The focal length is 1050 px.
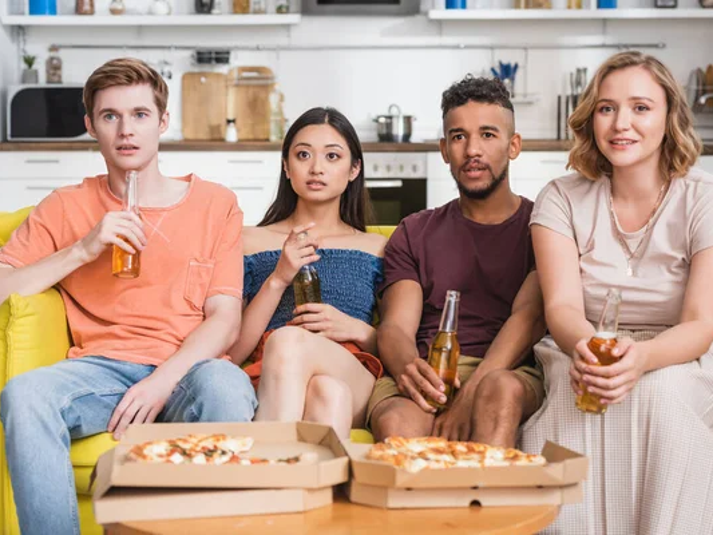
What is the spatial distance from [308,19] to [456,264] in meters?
3.74

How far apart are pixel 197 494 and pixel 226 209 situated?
1.13m

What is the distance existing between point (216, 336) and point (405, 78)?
4.01 metres

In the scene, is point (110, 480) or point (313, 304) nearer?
point (110, 480)

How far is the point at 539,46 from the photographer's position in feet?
19.8

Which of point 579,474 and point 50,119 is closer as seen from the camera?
point 579,474

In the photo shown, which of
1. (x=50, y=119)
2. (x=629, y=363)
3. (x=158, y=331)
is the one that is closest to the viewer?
(x=629, y=363)

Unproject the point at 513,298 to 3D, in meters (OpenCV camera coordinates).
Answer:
(0.38, 0.08, 2.58)

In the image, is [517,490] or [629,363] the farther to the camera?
[629,363]

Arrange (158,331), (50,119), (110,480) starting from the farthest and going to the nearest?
(50,119) > (158,331) > (110,480)

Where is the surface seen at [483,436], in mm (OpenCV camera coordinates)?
(264, 351, 2184)

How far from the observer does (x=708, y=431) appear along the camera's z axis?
6.86 ft

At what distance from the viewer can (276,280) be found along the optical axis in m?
2.51

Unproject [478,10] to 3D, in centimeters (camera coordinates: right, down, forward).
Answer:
(67, -142, 579)

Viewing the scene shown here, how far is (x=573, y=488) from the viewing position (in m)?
1.59

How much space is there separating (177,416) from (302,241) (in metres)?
0.52

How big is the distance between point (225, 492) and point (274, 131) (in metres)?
4.43

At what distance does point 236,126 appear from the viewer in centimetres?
590

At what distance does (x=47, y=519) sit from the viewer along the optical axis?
6.42ft

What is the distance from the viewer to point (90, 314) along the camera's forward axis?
2.44 meters

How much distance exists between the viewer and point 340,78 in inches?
240

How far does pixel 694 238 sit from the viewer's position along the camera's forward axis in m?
2.29

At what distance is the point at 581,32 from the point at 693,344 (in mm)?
4225
